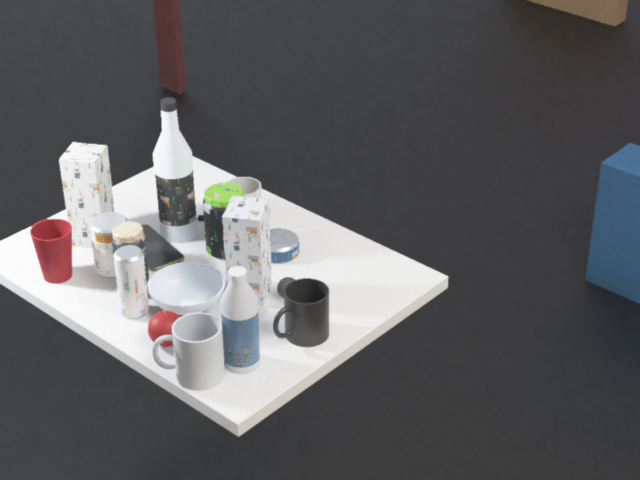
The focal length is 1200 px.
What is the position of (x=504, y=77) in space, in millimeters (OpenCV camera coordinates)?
(724, -637, 4721)

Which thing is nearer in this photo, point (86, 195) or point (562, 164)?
point (86, 195)

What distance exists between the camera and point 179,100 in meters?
4.57

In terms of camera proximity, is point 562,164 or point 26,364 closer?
point 26,364

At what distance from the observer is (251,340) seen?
2.06 metres

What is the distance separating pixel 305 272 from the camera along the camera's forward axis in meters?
2.35

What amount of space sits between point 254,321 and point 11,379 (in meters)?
1.36

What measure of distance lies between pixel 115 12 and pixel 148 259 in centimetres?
316.0

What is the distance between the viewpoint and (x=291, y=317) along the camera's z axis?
2127 mm

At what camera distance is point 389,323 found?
2.23 metres

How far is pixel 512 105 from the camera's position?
14.817 feet

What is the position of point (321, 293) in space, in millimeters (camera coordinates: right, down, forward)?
(3, 96, 2169)

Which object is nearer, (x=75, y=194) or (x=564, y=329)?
(x=75, y=194)

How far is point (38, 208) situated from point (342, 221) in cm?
99.1

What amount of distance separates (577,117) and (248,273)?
2516 mm

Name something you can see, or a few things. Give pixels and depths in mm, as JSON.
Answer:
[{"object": "bowl", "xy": [186, 287], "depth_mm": 2297}, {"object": "mug", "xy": [195, 351], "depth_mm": 2006}]

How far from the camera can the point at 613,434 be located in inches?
117.69

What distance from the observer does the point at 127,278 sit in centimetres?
217.0
